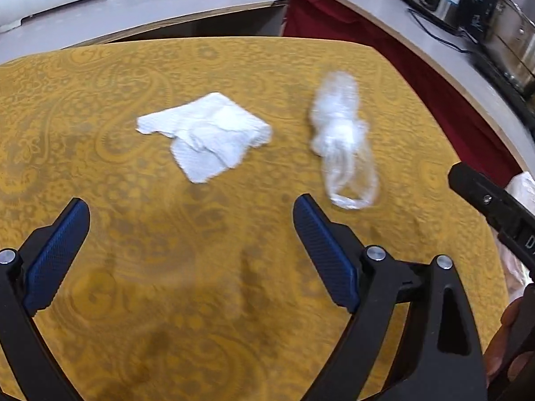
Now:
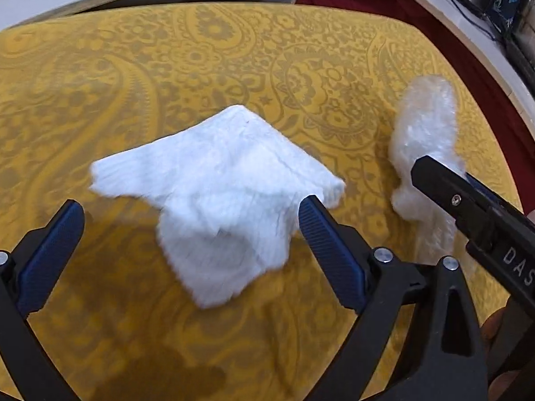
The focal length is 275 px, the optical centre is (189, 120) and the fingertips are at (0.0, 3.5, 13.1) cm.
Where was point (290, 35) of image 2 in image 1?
[256, 56]
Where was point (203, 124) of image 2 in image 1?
[196, 101]
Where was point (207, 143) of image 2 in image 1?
[197, 108]
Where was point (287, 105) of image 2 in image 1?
[246, 95]
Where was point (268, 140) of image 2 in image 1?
[230, 106]
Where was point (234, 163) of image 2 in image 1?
[211, 115]
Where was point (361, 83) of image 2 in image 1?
[302, 84]
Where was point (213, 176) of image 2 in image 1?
[200, 120]
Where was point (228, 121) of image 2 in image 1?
[209, 99]
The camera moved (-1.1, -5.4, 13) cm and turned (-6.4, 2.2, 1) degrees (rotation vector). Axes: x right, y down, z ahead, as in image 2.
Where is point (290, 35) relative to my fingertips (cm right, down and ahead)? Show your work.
Same point in image 1: (256, 56)
Lens distortion: too large to triangulate
Depth ≈ 21.8 cm
Right of the camera ≈ 8.7 cm
Down from the camera ≈ -7.3 cm
From the fingertips = (right, down, depth) - fingertips = (8.7, -7.3, 21.8) - (0.0, 3.5, 13.1) = (8.7, -10.8, 8.7) cm
Would the fingertips close on that exact spot? no
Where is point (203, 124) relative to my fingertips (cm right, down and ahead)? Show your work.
Same point in image 1: (196, 101)
Lens distortion: small
With the camera's turn undone = (196, 101) rotated by (6.4, -2.2, -1) degrees = (185, 70)
Shift in y = 70 - 124 = -54 px
Pixels from centre = 70 - 120 = -50 px
Depth = (focal length × move down - pixels from centre × move ahead) / shift = (275 × (-5.4) - (-50) × 13) / (-54) = (-1485 - (-650)) / (-54) = -835 / (-54) = 15.5 cm
Right of the camera = (x - centre x) × depth / focal length = (203 - 189) × 15.5 / 275 = 0.8 cm
Down from the camera = (y - centre y) × depth / focal length = (124 - 120) × 15.5 / 275 = 0.2 cm
From the fingertips = (right, down, depth) - fingertips = (0.8, 0.2, 15.5) - (0.0, 3.5, 13.1) = (0.8, -3.3, 2.4) cm
Would the fingertips close on that exact spot? no
